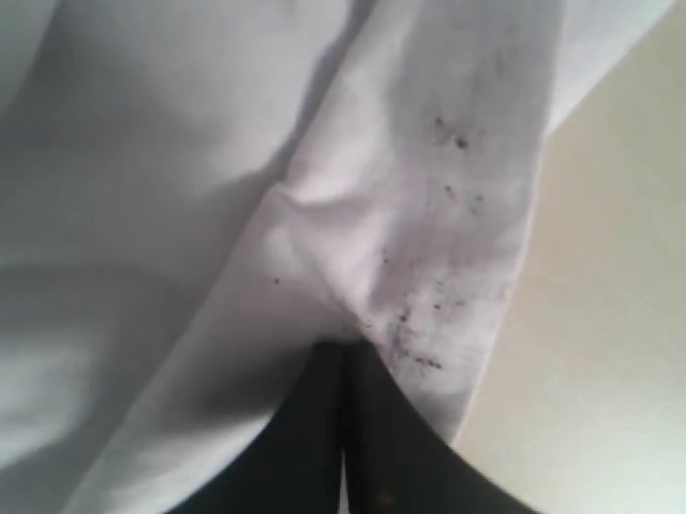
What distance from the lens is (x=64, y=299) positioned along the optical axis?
0.103m

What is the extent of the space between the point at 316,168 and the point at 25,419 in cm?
7.7

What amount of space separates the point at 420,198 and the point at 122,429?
0.262ft

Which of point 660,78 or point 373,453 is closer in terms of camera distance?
point 373,453

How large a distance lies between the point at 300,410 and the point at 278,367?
28 millimetres

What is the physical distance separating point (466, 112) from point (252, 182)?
1.79 inches

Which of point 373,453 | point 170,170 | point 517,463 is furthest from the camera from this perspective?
point 517,463

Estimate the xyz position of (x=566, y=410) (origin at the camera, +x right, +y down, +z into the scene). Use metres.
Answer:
(0.053, 0.041, 0.126)

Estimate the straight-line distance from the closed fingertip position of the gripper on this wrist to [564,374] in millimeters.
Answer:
51

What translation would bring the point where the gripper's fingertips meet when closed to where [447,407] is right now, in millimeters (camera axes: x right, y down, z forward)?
(23, 6, 1)

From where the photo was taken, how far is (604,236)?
11.7 cm

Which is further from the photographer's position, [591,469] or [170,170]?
[591,469]

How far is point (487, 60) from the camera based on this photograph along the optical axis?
0.350 feet

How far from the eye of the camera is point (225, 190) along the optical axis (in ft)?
0.339

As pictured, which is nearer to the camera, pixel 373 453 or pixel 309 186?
pixel 373 453

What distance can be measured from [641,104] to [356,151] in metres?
0.061

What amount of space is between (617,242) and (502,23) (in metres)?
0.054

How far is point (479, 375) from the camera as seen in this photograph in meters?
0.121

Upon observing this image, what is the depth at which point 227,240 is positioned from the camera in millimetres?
107

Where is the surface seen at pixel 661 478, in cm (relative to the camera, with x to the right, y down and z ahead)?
(8.1, 6.1, 13.4)

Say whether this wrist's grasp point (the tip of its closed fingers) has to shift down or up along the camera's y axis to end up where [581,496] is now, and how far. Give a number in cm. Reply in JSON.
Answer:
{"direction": "down", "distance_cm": 3.1}

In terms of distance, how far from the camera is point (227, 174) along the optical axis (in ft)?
0.336

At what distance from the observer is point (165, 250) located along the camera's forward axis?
0.104m

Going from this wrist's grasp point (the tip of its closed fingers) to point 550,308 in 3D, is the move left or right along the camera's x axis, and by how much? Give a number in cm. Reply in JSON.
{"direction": "right", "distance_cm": 4.6}

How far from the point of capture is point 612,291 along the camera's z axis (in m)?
0.120

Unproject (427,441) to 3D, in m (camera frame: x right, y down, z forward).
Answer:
(0.013, 0.030, 0.078)

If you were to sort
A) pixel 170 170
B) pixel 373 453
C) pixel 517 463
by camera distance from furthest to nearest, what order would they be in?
pixel 517 463, pixel 170 170, pixel 373 453
